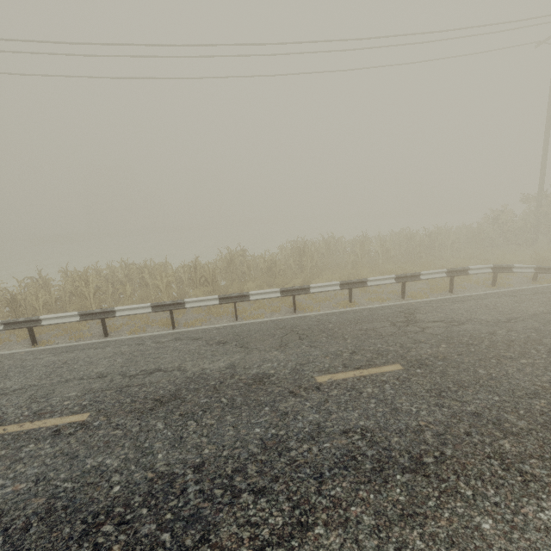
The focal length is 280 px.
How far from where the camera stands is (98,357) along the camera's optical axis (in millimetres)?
6914

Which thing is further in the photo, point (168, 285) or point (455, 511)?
point (168, 285)

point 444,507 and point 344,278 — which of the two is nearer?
point 444,507

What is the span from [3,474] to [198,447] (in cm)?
262

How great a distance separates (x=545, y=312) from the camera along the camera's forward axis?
7.54m

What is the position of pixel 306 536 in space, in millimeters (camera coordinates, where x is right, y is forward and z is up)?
(325, 2854, -2706)

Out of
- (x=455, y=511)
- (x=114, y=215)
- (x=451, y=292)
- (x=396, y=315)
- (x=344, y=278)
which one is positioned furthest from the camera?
(x=114, y=215)

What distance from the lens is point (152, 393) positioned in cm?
528

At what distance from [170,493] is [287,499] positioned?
4.70ft

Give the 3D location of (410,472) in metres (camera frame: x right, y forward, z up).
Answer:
(1.68, 3.44, -2.45)

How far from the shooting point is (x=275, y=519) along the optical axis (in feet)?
9.93

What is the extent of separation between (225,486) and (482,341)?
6178mm

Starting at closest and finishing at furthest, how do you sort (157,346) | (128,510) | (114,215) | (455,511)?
(455,511) → (128,510) → (157,346) → (114,215)

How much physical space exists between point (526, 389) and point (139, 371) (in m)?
7.39

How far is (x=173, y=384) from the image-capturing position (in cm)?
551

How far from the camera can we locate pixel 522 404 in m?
4.37

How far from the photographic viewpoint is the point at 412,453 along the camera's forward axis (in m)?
3.68

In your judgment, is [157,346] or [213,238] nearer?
[157,346]

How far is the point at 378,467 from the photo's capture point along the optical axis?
351 centimetres

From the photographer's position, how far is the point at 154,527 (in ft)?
9.93

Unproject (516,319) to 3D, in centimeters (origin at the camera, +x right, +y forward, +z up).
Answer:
(636, 725, -117)
